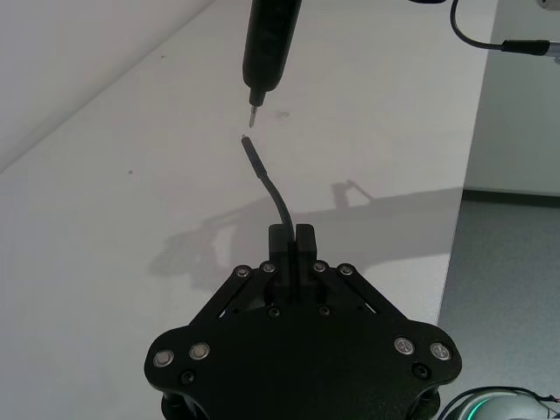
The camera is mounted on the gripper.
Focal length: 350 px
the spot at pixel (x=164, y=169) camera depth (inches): 15.3
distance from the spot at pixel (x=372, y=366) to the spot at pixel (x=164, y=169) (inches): 13.6
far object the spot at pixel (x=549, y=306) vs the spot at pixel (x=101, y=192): spot at pixel (x=549, y=306)
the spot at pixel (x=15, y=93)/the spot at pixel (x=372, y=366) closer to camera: spot at pixel (x=372, y=366)
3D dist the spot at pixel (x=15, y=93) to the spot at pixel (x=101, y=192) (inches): 9.1
